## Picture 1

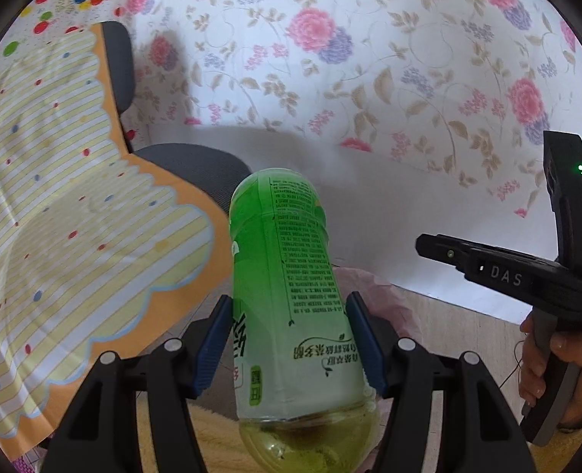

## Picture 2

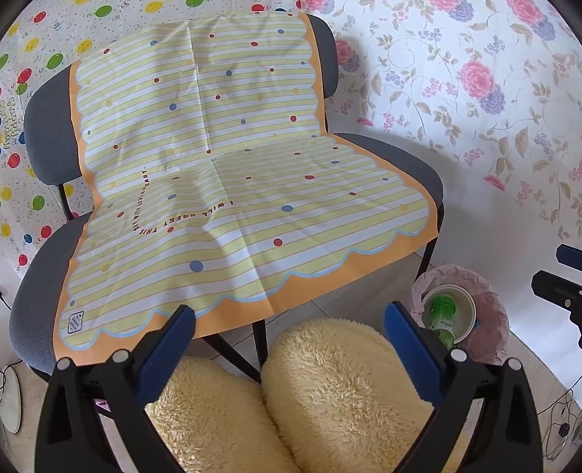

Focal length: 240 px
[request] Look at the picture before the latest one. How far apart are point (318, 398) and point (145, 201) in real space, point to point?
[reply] 271 mm
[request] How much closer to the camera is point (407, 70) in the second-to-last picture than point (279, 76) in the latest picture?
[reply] 108 mm
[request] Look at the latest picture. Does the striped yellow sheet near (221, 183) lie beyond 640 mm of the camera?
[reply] no
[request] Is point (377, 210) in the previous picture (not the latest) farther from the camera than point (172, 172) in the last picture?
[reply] yes
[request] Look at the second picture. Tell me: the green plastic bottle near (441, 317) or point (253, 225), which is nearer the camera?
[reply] point (253, 225)
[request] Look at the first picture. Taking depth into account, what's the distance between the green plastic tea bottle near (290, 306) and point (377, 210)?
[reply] 555 mm
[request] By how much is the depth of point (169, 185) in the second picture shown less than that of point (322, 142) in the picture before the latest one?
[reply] 156 mm
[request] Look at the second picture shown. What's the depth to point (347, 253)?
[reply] 269 mm
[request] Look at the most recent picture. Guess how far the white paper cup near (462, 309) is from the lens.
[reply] 430 mm
